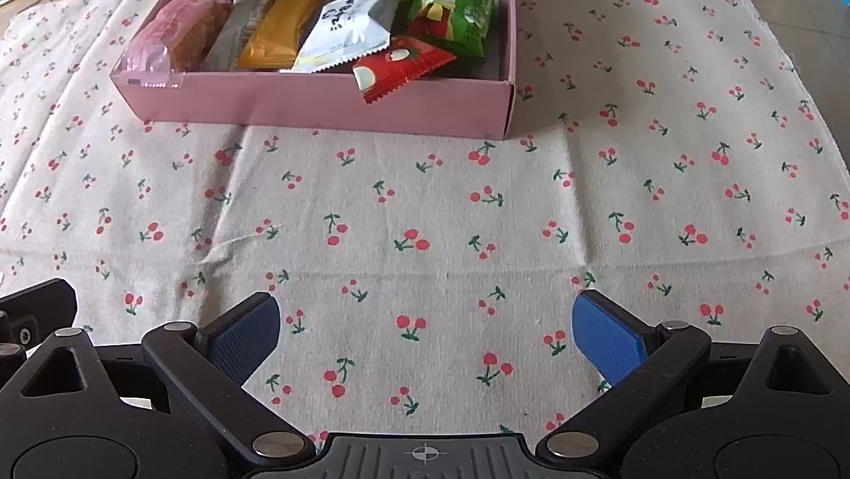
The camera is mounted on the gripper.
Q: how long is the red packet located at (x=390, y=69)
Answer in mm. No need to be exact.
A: 44 mm
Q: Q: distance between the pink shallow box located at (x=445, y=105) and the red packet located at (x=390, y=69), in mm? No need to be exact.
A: 38 mm
